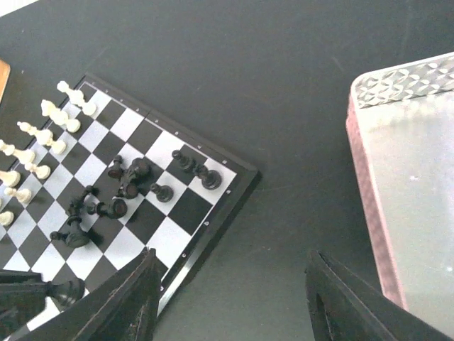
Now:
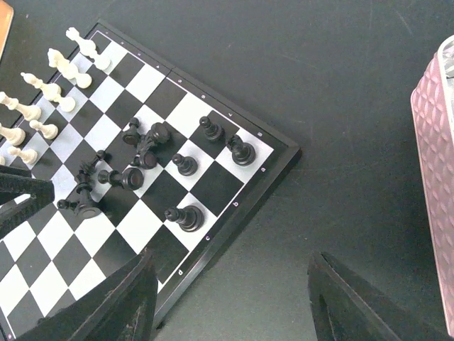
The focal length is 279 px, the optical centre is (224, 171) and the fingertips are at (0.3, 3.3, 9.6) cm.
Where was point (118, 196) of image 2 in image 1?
[105, 225]
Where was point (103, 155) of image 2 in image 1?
[91, 189]
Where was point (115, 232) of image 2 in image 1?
[103, 258]
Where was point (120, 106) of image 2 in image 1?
[106, 145]
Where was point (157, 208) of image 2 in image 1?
[139, 233]
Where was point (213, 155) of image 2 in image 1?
[186, 182]
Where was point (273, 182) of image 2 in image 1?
[237, 202]
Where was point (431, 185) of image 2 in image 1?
[363, 193]
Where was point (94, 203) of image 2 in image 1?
[83, 233]
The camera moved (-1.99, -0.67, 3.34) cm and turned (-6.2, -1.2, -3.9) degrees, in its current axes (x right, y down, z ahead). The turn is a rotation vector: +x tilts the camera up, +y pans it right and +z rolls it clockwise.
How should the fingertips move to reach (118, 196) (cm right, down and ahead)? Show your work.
Match in image 1: (105, 225)
Lens distortion: small
With the camera's turn undone = (105, 225) rotated by (6.2, 1.2, 3.9) degrees = (111, 186)
Parallax in y = 186 - 196 = -10 px
Pixels from centre = 186 - 171 = 15 px
Depth = (focal length × move down - pixels from centre × move ahead) / parallax = (279 × (-0.67) - 15 × 3.34) / (-10) = (-186.93 - 50.1) / (-10) = -237.03 / (-10) = 23.7 cm
Right of the camera = (x - centre x) × depth / focal length = (118 - 224) × 23.7 / 279 = -9.0 cm
Down from the camera = (y - centre y) × depth / focal length = (196 - 171) × 23.7 / 279 = 2.1 cm
Offset = (right, down, depth) - fingertips = (-9.0, 2.1, 23.7) - (0.3, 3.3, 9.6) = (-9.3, -1.2, 14.1) cm
Would the fingertips close on that exact spot? no
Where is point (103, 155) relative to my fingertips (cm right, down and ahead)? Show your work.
Match in image 1: (91, 189)
Lens distortion: small
With the camera's turn undone = (91, 189) rotated by (6.2, 1.2, 3.9) degrees = (98, 150)
Parallax in x = 98 - 103 = -5 px, too small to triangulate
Depth by eye ≈ 24.9 cm
Right of the camera = (x - centre x) × depth / focal length = (103 - 224) × 24.9 / 279 = -10.8 cm
Down from the camera = (y - centre y) × depth / focal length = (155 - 171) × 24.9 / 279 = -1.4 cm
Offset = (right, down, depth) - fingertips = (-10.8, -1.4, 24.9) - (0.3, 3.3, 9.6) = (-11.1, -4.7, 15.3) cm
Would the fingertips close on that exact spot? no
